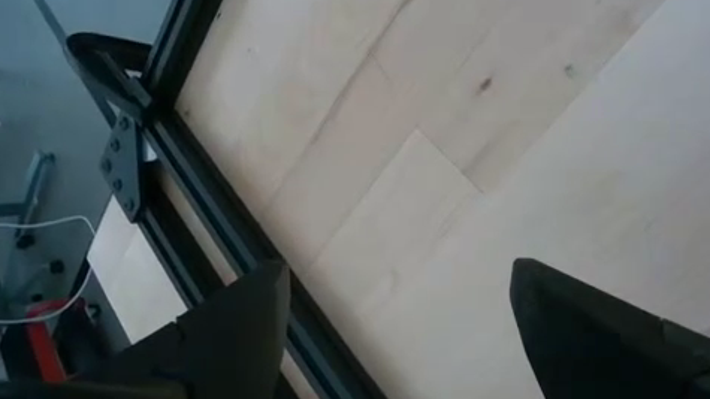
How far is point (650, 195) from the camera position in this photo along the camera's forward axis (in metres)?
0.17

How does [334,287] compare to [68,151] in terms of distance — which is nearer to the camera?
[334,287]

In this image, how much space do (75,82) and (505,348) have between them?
2.50 m

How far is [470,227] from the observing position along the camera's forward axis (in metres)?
0.21

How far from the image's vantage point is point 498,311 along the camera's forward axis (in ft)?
0.69

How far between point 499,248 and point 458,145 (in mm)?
49

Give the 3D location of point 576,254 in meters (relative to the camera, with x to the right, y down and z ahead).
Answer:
(0.087, 0.022, 0.189)

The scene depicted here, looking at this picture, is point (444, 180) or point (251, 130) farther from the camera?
point (251, 130)

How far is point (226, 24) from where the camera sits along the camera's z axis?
0.30 m

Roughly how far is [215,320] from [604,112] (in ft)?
0.54

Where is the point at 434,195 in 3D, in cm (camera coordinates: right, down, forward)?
(3.7, -0.2, 22.4)

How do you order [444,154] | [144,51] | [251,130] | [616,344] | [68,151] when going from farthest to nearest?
[68,151]
[144,51]
[251,130]
[444,154]
[616,344]

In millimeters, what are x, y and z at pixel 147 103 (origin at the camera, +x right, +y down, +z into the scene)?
(-136, -63, 317)

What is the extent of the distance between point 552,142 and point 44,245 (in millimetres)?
2899

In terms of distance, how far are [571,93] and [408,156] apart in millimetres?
76

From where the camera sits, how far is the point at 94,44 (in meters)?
0.34

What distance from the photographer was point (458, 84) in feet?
0.70

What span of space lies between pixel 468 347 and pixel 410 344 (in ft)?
0.10

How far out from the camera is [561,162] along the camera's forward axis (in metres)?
0.19

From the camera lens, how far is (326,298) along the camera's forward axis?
268mm

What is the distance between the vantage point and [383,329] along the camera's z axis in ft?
0.81

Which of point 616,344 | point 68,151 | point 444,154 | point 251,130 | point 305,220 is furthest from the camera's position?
point 68,151

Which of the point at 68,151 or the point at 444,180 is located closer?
the point at 444,180
